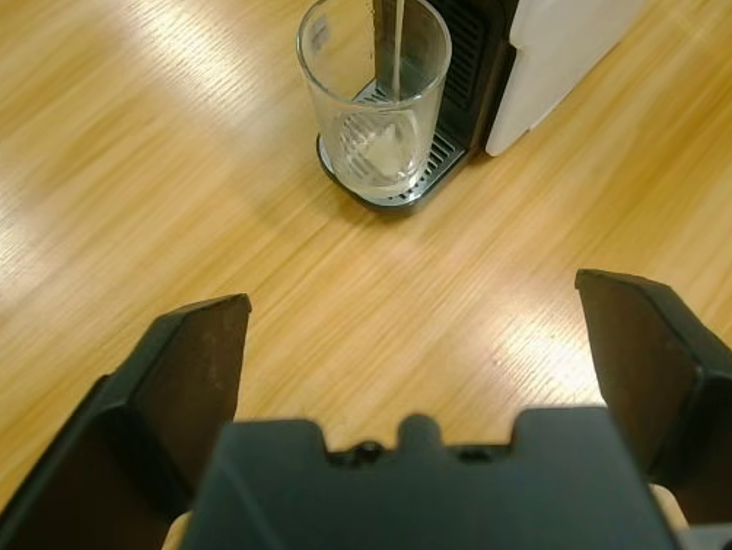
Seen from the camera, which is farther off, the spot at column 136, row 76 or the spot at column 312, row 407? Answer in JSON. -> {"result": "spot at column 136, row 76"}
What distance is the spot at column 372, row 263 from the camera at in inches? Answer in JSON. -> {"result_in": 11.7}
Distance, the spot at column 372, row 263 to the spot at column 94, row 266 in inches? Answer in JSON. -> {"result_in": 7.1}
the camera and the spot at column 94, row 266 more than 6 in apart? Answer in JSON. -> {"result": true}
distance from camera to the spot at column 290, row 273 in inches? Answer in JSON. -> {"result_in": 11.6}
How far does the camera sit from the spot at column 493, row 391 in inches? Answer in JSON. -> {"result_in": 10.3}
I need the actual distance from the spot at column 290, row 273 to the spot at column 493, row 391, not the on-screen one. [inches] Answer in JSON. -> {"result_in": 6.0}
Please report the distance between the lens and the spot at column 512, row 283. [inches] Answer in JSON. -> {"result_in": 11.3}
